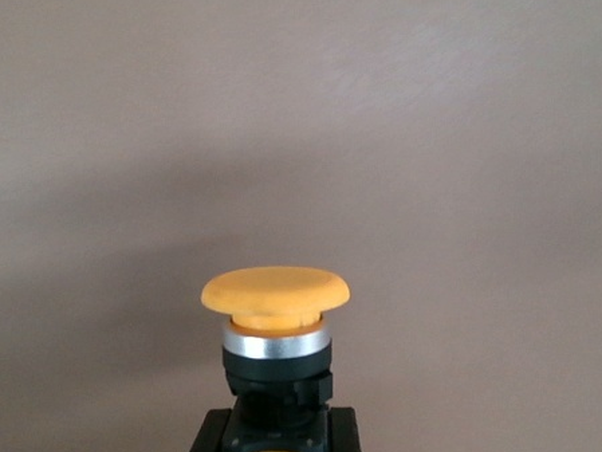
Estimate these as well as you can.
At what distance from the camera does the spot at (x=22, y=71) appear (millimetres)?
312 millimetres
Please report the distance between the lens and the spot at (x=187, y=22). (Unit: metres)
0.307 metres
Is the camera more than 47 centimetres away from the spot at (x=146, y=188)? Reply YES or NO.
NO
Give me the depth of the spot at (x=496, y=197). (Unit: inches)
12.9 inches
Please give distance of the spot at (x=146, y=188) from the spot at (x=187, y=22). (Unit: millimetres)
101 millimetres
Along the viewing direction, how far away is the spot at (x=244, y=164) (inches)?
12.7 inches
